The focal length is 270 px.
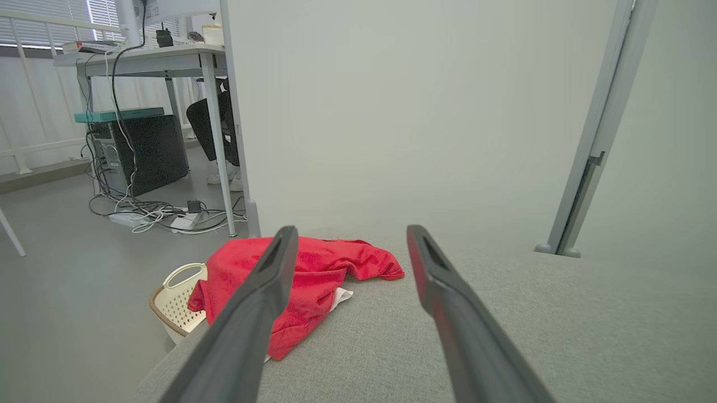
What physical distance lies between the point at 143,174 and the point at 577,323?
2.172m

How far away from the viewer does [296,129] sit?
861mm

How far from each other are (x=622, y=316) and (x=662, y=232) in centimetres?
57.4

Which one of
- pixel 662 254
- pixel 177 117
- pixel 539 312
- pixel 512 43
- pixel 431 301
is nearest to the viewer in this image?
pixel 431 301

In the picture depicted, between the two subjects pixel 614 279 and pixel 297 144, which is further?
pixel 297 144

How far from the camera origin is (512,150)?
2.298ft

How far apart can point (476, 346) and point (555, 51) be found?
787 mm

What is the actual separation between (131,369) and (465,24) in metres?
1.204

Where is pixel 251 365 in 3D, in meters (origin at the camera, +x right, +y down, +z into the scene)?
(-0.024, 0.035, 0.062)

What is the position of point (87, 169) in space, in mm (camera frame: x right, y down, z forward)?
(-2265, -381, 2200)

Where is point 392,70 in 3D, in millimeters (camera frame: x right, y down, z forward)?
(89, -378, 716)

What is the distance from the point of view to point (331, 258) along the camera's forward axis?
354 millimetres

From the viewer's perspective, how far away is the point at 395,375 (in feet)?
0.816

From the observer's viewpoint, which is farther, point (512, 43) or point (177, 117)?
point (177, 117)

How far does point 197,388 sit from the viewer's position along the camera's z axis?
0.050m

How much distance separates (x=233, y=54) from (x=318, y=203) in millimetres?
526

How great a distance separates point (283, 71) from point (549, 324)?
85.9 centimetres

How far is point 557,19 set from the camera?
574 millimetres

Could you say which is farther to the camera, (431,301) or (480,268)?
(480,268)

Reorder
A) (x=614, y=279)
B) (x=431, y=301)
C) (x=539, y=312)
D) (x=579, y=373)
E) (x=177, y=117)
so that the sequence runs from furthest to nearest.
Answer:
1. (x=177, y=117)
2. (x=614, y=279)
3. (x=539, y=312)
4. (x=579, y=373)
5. (x=431, y=301)

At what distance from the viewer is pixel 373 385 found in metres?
0.242

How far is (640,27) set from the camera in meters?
0.532

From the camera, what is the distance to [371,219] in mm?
901
